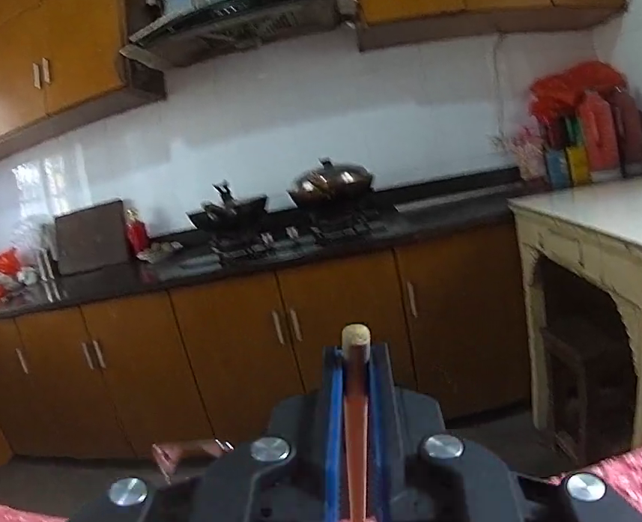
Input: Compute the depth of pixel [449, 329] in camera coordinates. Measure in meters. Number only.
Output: 1.42
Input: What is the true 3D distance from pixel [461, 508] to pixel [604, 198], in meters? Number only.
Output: 1.21
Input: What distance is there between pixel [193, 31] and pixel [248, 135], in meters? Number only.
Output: 0.55
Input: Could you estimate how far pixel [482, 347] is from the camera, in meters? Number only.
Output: 1.43
